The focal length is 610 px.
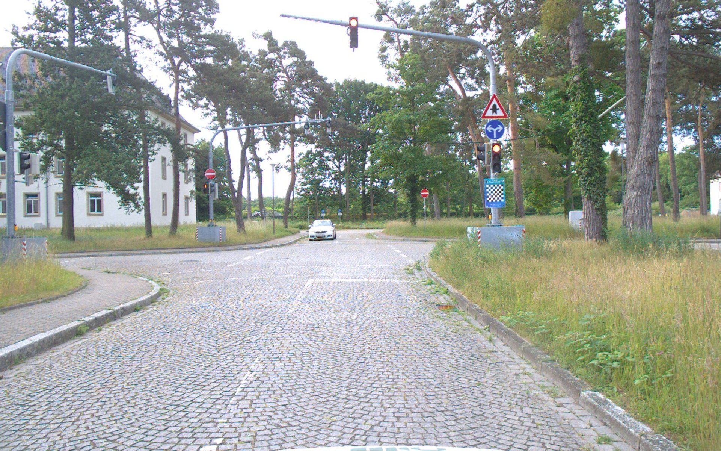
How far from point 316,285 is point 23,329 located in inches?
255

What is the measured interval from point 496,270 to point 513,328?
351 centimetres

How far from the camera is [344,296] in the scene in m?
11.8

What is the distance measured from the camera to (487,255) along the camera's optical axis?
14.7 metres

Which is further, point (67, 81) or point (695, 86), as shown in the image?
point (67, 81)

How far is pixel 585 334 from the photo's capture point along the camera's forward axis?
6027mm

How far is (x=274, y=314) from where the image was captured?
9.73 metres

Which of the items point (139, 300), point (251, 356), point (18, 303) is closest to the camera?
point (251, 356)

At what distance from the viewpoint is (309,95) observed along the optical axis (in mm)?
63507

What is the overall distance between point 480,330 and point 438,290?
435 cm

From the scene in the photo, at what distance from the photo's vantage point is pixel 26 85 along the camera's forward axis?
30.6 metres

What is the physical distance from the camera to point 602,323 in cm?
654

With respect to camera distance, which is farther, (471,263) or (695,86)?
(695,86)

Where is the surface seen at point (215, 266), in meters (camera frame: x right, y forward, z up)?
(-5.15, 20.76, -1.45)

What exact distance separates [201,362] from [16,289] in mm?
6758

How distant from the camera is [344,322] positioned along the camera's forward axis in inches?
349

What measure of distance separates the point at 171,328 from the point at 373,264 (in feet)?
35.7

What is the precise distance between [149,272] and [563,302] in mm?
15565

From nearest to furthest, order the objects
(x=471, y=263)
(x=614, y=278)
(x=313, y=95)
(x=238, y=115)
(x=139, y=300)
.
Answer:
1. (x=614, y=278)
2. (x=139, y=300)
3. (x=471, y=263)
4. (x=238, y=115)
5. (x=313, y=95)

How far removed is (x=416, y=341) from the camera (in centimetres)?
769

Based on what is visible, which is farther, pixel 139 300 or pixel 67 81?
pixel 67 81

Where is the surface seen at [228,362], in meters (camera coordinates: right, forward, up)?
(-1.48, 6.47, -1.43)

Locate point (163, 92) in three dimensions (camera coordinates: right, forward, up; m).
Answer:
(-12.32, 36.85, 7.51)
